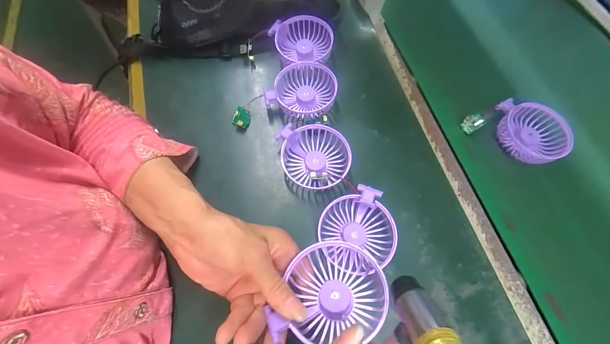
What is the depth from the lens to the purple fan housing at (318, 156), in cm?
34.7
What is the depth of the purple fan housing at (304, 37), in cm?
41.5
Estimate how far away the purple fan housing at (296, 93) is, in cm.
38.5
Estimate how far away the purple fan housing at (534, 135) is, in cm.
37.2
